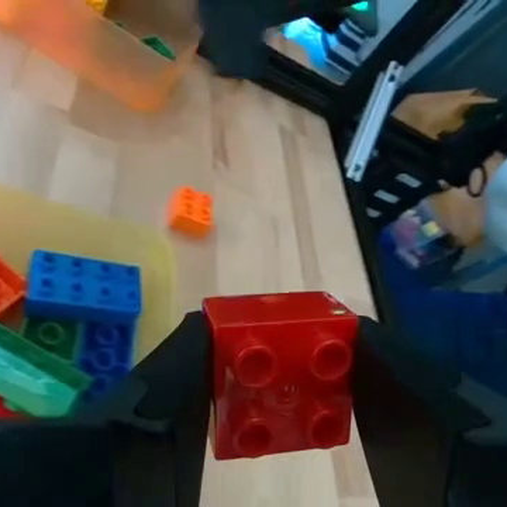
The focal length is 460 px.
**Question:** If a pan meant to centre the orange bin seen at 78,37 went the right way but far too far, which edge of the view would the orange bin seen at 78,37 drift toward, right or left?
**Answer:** Right.

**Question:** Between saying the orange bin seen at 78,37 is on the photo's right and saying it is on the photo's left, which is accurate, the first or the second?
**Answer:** The second.

